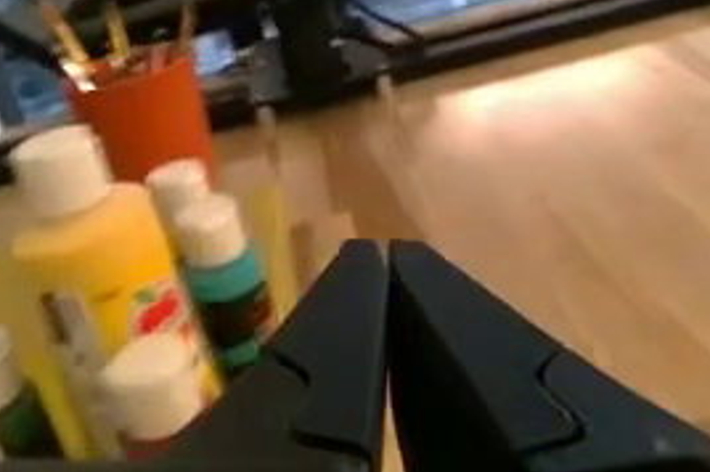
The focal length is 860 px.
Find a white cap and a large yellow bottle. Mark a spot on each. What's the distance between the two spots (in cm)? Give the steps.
White cap: pixel (64, 178), depth ≈ 27.3 cm
Large yellow bottle: pixel (94, 255), depth ≈ 27.4 cm
Gap across the image ≈ 2.6 cm
Depth gap = 27.4 - 27.3 = 0.1 cm
Total distance = sqrt(gap across the image^2 + depth gap^2) = sqrt(2.6^2 + 0.1^2) = 2.6 cm
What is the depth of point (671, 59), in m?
0.662
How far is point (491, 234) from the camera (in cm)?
48.3
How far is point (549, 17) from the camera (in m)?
0.786
